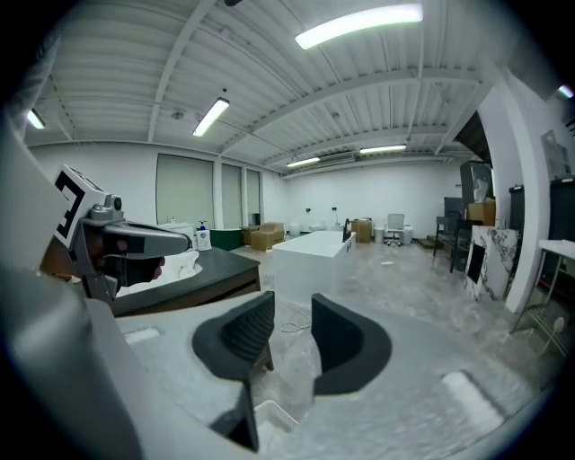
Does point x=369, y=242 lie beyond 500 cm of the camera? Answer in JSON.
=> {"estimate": false}
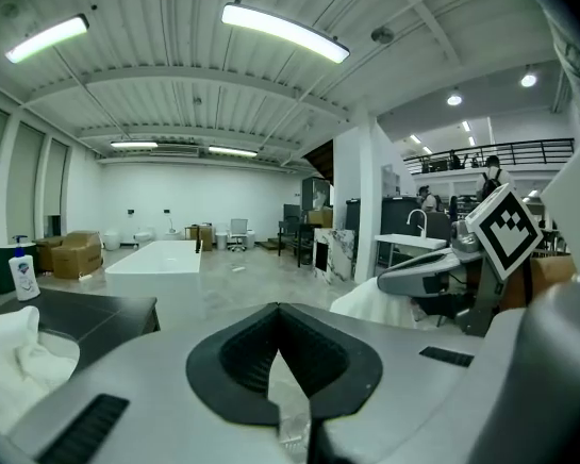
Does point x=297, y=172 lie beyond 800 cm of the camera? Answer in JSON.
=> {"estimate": false}
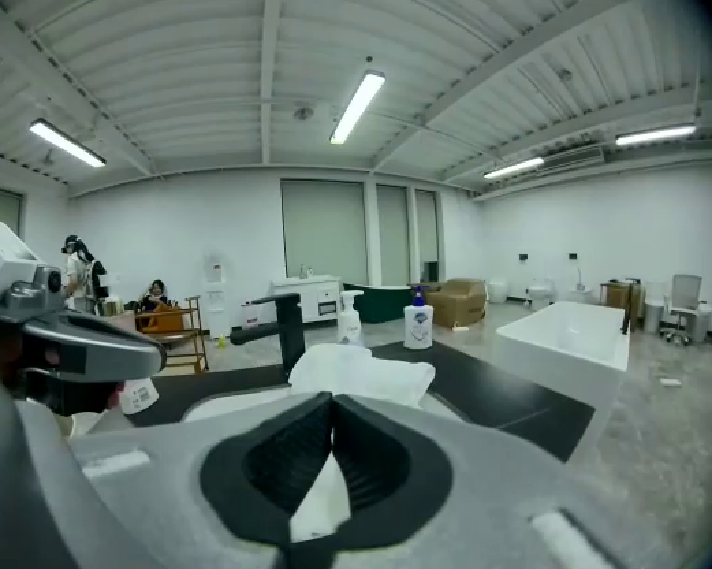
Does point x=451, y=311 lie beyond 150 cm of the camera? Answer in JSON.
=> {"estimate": true}
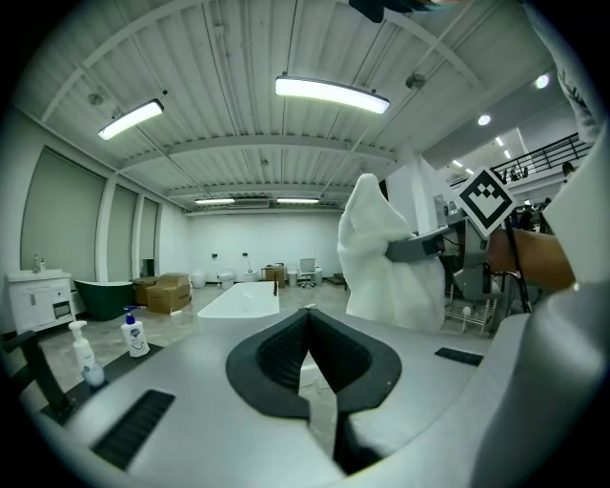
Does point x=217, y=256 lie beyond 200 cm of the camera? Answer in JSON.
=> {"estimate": true}
